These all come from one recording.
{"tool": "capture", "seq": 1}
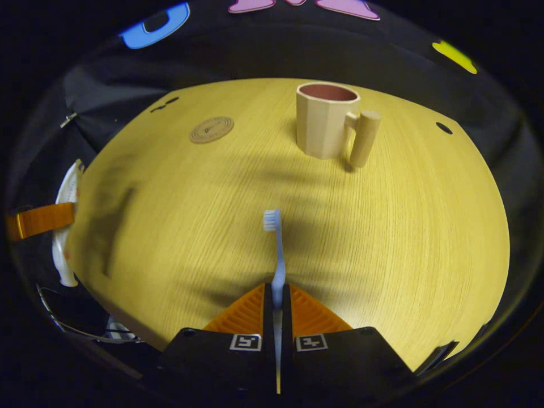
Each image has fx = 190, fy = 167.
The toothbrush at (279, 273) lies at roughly 5.7 inches from the camera.
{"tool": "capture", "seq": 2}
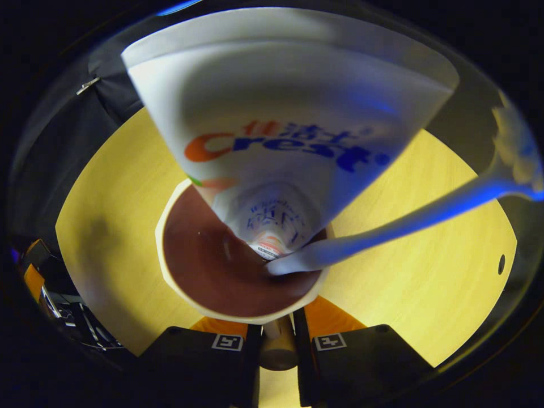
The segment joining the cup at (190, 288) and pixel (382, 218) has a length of 7.9 inches.
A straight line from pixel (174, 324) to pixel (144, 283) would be 2.9 inches long.
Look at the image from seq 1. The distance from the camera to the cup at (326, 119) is 6.8 inches.
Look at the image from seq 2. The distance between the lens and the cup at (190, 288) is 2.5 inches.
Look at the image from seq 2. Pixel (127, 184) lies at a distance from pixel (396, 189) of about 16.4 inches.
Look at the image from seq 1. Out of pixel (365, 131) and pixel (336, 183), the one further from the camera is pixel (336, 183).
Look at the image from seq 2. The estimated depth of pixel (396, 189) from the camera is 7.5 inches.
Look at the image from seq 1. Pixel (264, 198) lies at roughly 8.1 inches from the camera.
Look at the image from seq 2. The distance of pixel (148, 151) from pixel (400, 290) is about 17.7 inches.
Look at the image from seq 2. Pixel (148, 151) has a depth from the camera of 10.4 inches.
